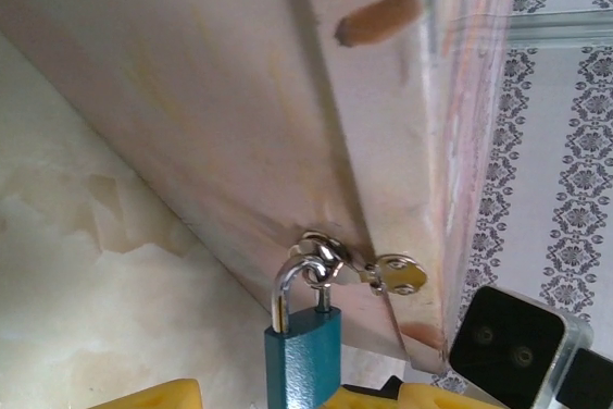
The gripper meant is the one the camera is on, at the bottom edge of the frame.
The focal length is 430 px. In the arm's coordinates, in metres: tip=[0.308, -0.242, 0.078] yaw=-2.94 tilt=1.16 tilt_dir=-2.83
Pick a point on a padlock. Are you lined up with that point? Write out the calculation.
Padlock: at (303, 358)
Going straight down, the gripper lands at: (88, 336)
Error right in the picture ~ 0.017 m
Error up in the picture ~ 0.000 m
Picture right, in the arm's axes = (cos(yaw), sin(yaw)) = (cos(-2.94), sin(-2.94)) = (-0.980, -0.200)
Picture up, in the arm's axes = (-sin(yaw), cos(yaw)) = (0.200, -0.980)
Move = error right * picture right + error up * picture up = 0.017 * (-0.980, -0.200) + 0.000 * (0.200, -0.980) = (-0.017, -0.003) m
New position = tip + move = (0.308, -0.242) + (-0.017, -0.003) = (0.291, -0.245) m
Length of the move = sqrt((-0.017)**2 + (-0.003)**2) = 0.017 m
Lined up (within 0.02 m)? 0.017 < 0.02, so yes
